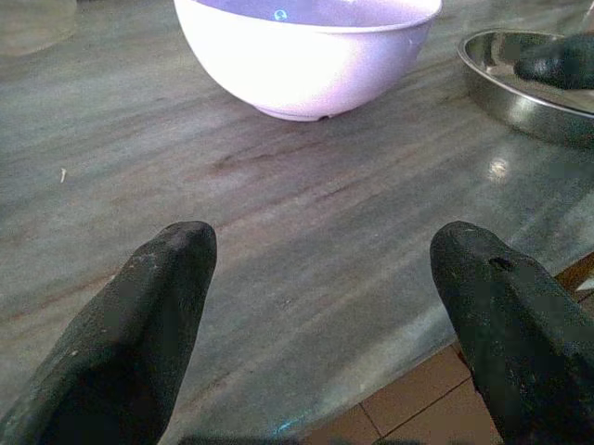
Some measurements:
> which one closer to camera, the surface at (126, 54) or the surface at (420, 305)?
surface at (420, 305)
> Distance of the surface at (191, 228) relative to the surface at (392, 188), in centimeters?
11.3
> If I'm looking through this camera, how far away is the lilac bowl near (297, 46), in centimeters?
15.3
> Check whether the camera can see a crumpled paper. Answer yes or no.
No
